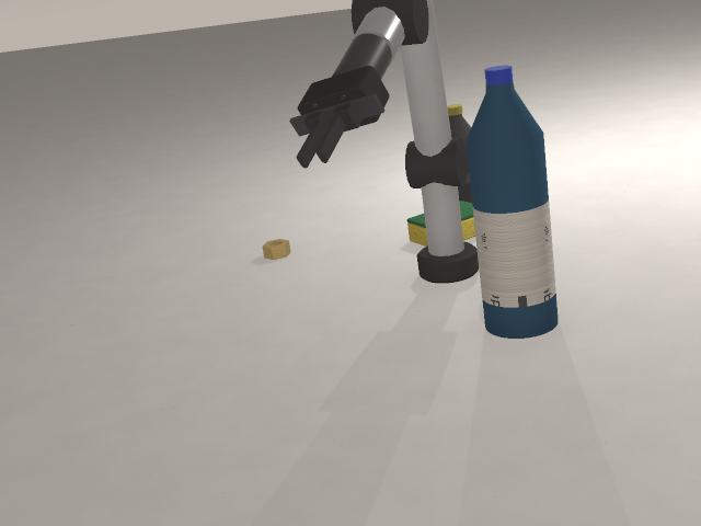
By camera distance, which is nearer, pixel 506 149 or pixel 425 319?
pixel 506 149

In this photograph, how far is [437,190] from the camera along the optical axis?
52.00 inches

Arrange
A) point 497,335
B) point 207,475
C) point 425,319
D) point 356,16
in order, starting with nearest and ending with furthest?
point 207,475
point 356,16
point 497,335
point 425,319

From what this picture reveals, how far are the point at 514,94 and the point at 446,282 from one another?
343mm

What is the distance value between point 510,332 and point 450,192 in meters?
0.256

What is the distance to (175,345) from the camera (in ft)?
4.191

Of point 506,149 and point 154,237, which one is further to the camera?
point 154,237

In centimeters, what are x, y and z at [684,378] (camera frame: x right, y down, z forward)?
(34.2, 11.9, 100.2)

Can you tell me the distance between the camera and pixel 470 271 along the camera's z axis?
135.1 cm

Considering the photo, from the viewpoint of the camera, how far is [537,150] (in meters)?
1.085

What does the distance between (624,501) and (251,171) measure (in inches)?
58.05

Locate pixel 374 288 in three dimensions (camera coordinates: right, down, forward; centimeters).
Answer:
(3.3, 3.6, 137.1)

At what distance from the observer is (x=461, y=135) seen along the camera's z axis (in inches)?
64.32

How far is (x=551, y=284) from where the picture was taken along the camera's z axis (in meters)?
1.144

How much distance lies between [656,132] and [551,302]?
96.8 cm

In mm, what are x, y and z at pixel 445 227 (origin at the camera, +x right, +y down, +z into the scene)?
(130, -49, 1338)

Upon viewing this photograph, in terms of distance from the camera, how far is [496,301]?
1.145 meters

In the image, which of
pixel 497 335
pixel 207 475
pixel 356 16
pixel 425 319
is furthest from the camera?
pixel 425 319

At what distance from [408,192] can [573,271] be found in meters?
0.549

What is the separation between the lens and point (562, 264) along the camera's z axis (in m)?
1.355

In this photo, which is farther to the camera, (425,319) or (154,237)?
(154,237)

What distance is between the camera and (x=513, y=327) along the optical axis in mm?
1145

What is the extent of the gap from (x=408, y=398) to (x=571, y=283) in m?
0.352
